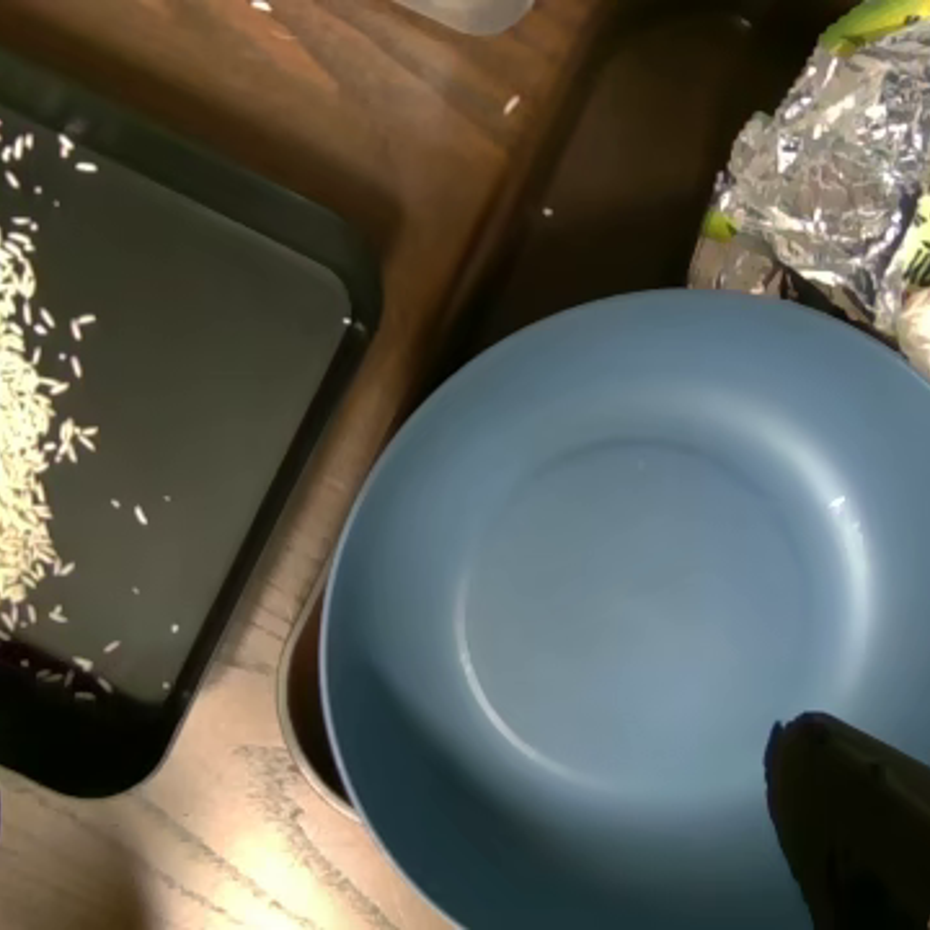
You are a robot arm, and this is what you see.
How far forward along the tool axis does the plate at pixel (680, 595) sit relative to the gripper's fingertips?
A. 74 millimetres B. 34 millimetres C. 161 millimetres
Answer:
C
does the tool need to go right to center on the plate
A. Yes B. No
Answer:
A
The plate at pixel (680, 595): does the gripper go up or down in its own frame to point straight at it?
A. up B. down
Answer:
B
